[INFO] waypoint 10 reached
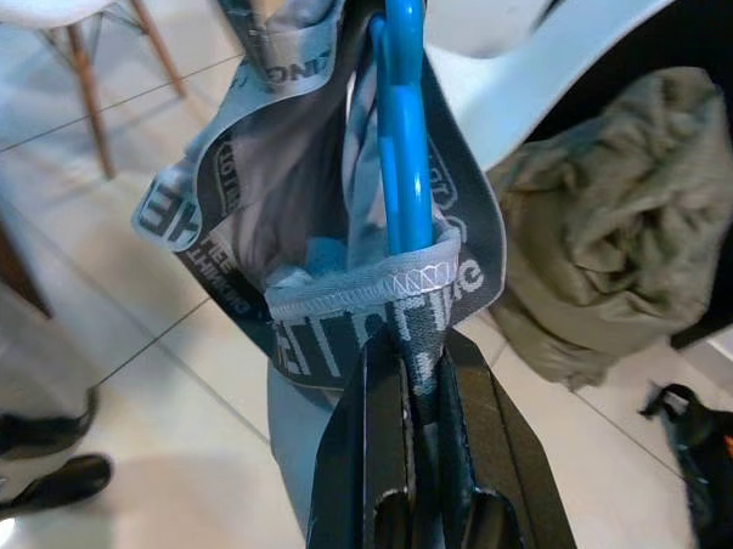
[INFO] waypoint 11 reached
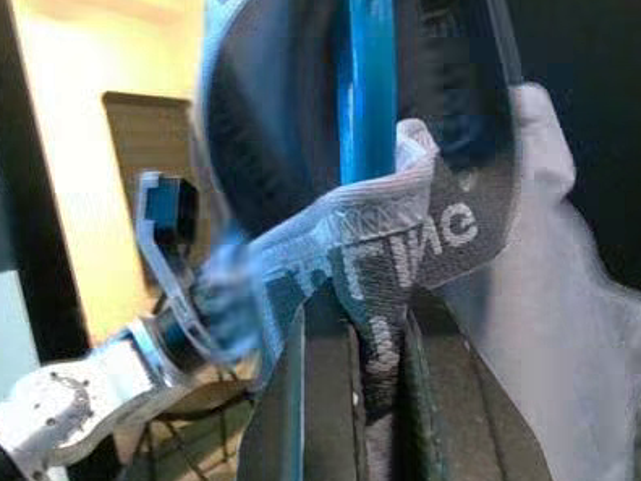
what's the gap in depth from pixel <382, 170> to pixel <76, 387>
approx. 0.296 m
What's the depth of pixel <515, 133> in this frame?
approx. 0.124 m
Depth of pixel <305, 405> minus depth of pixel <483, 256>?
approx. -0.040 m
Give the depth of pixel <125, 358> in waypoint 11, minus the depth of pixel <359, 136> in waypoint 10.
0.275 m
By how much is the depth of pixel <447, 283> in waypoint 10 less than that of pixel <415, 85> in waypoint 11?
0.038 m
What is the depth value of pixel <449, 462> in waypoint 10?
approx. 0.074 m
